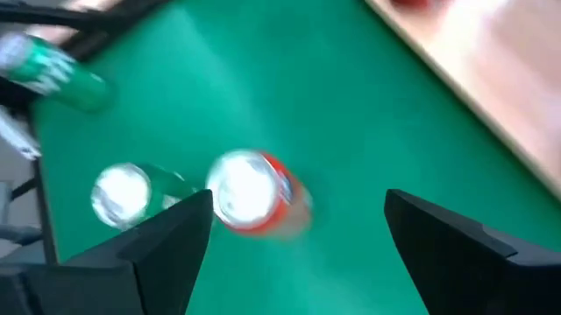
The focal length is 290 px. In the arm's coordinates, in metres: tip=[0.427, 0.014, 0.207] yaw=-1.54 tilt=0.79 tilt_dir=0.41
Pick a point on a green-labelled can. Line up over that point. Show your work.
Green-labelled can: at (38, 66)
Where the gripper would land: (358, 240)
Gap right in the picture ≈ -0.356 m
Gap up in the picture ≈ 0.207 m
Picture right, in the arm's axes = (cos(yaw), sin(yaw)) = (cos(-1.54), sin(-1.54)) = (0.031, -1.000)
Picture up, in the arm's axes = (-sin(yaw), cos(yaw)) = (1.000, 0.031)
Move = gap right × picture right + gap up × picture up = -0.356 × (0.031, -1.000) + 0.207 × (1.000, 0.031) = (0.196, 0.362) m
Goal = tip + move = (0.427, 0.014) + (0.196, 0.362) = (0.623, 0.376) m
Distance to move = √(0.196² + 0.362²) = 0.412 m
Lined up already (within 0.02 m)? 0.412 ≥ 0.02, so no
